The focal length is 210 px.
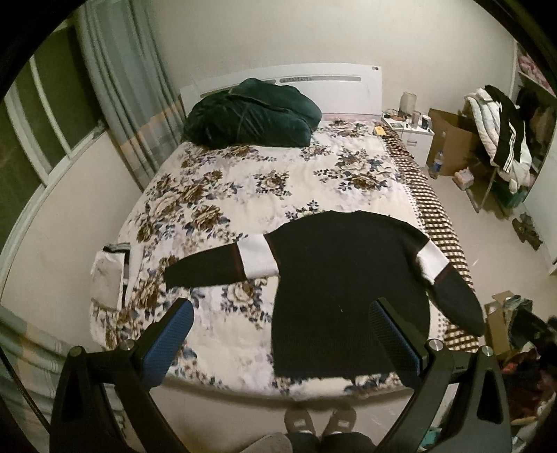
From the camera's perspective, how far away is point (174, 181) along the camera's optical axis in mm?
1131

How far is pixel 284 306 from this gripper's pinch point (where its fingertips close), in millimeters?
534

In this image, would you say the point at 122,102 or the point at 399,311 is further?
the point at 122,102

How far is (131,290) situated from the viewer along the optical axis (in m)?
0.725

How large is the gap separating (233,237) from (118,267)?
52.7cm

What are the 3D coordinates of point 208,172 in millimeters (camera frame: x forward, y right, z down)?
(1128, -409, -358)

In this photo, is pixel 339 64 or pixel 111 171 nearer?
pixel 111 171

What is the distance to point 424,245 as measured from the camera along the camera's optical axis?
25.45 inches

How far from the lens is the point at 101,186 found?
977 millimetres

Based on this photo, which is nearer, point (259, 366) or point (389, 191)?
point (259, 366)

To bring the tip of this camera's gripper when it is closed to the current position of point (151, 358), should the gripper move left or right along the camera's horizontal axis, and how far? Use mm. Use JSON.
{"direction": "left", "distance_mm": 55}

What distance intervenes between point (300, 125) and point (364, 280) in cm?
97.6

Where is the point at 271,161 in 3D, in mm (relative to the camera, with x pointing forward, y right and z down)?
(1120, -52, -403)

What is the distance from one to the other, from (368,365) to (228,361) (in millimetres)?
415

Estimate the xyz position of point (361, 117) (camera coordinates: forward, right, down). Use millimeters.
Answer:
(1469, 658, -967)

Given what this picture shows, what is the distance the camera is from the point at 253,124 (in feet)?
3.836

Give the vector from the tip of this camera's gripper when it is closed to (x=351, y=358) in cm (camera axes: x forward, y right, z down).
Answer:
(39.1, 20.3, 31.3)

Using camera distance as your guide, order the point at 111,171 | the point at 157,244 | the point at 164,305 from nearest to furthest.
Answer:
the point at 164,305
the point at 157,244
the point at 111,171

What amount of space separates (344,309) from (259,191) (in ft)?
2.087

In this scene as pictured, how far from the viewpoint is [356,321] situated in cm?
56.8

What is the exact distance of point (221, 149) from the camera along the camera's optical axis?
4.185 feet

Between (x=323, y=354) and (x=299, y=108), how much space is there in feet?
4.448

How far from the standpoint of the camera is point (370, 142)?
116.8 centimetres

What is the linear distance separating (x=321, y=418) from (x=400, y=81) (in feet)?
7.945

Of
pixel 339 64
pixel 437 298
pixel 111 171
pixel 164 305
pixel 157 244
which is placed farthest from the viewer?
pixel 339 64

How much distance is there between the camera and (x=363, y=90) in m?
1.388

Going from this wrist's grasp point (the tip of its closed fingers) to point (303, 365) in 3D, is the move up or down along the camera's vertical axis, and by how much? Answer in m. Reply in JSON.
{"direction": "down", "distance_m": 0.335}
